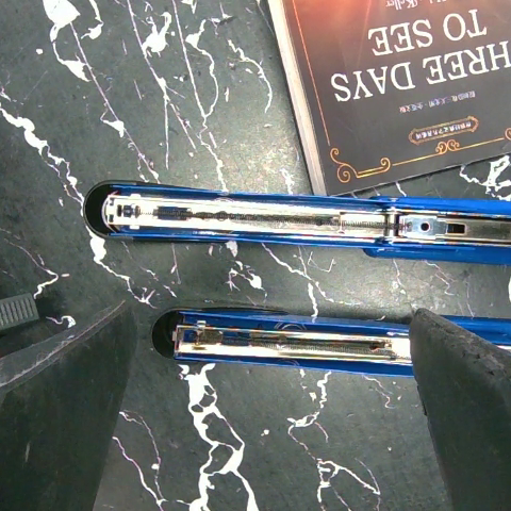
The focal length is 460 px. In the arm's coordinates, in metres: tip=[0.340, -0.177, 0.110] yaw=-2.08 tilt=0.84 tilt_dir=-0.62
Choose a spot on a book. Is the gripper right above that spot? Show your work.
Book: at (425, 77)
Spot straight below the gripper: (250, 285)
Offset right in the image ≈ 0.088 m
Offset up in the image ≈ 0.107 m
Image right, in the arm's axes = (cos(yaw), sin(yaw)) = (cos(-2.08), sin(-2.08)) = (-0.487, -0.873)
Image up, in the arm's axes = (-sin(yaw), cos(yaw)) = (0.873, -0.487)
Move = offset right · image right + offset up · image up = 0.088 · (-0.487, -0.873) + 0.107 · (0.873, -0.487) = (0.051, -0.129) m
New position = tip + move = (0.340, -0.177) + (0.051, -0.129) = (0.391, -0.306) m
Distance to move = √(0.051² + (-0.129)²) = 0.139 m
Lined up (within 0.02 m)? 0.139 ≥ 0.02, so no
